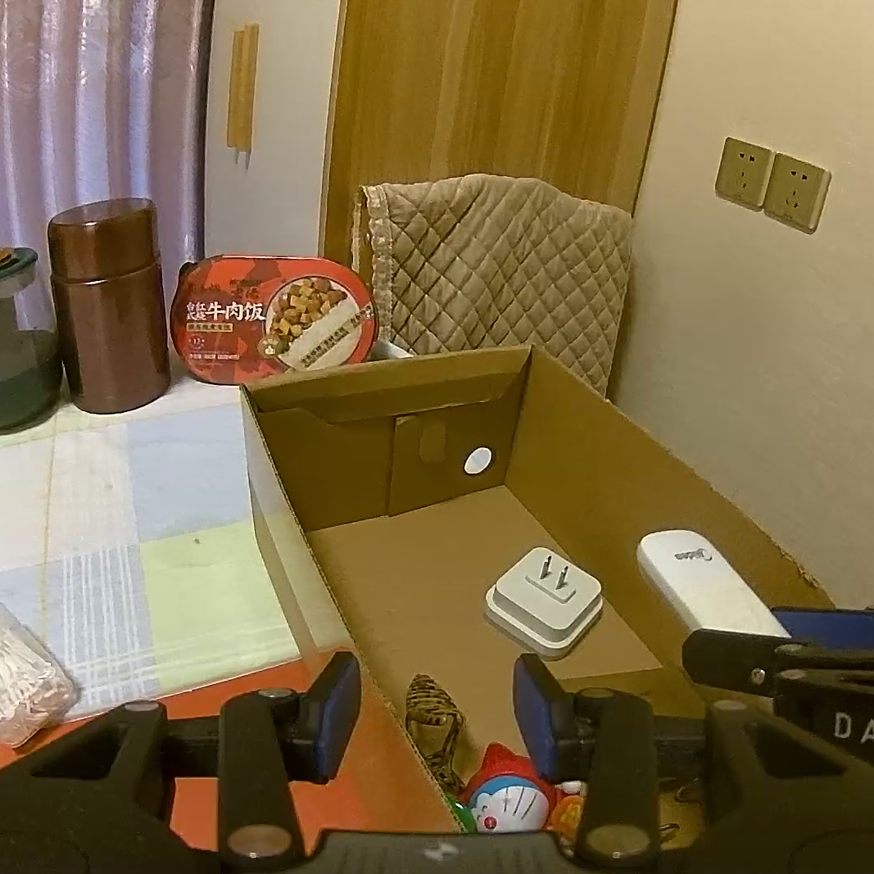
the Doraemon toy at [505, 796] depth value ... 26 centimetres
true width of the white plug adapter at [544, 600] ... 6 centimetres
distance camera to the pale checked cloth at [47, 522] ... 41 centimetres
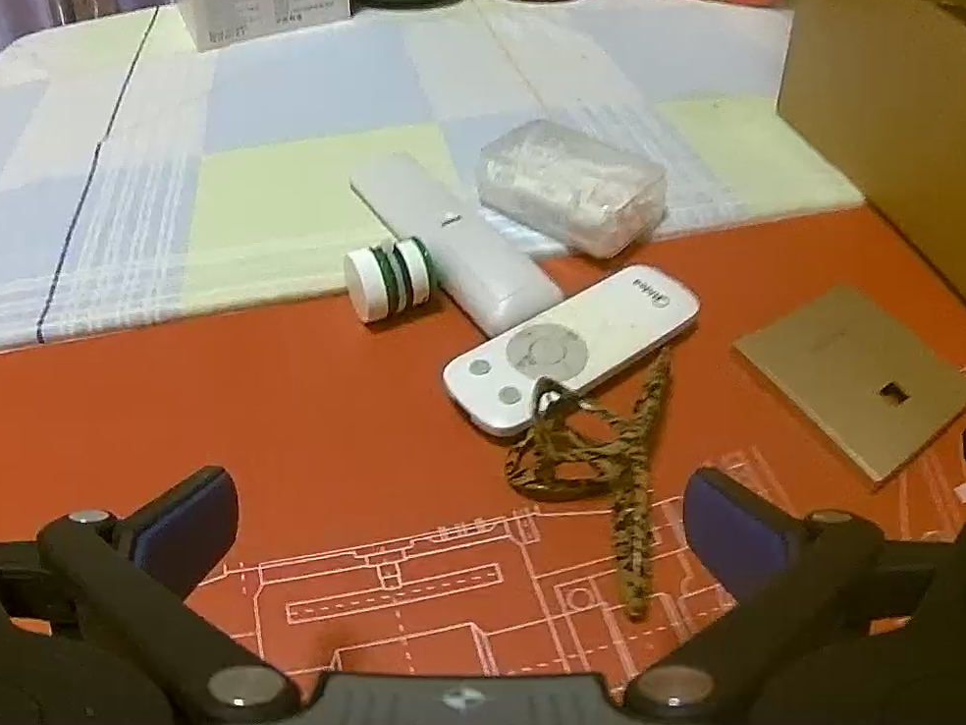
the long white case at [457, 244] depth value ... 33 centimetres
true width of the small white-and-green spool at [389, 280] ... 4 centimetres
distance camera to the braided lanyard at [605, 460] ... 25 centimetres
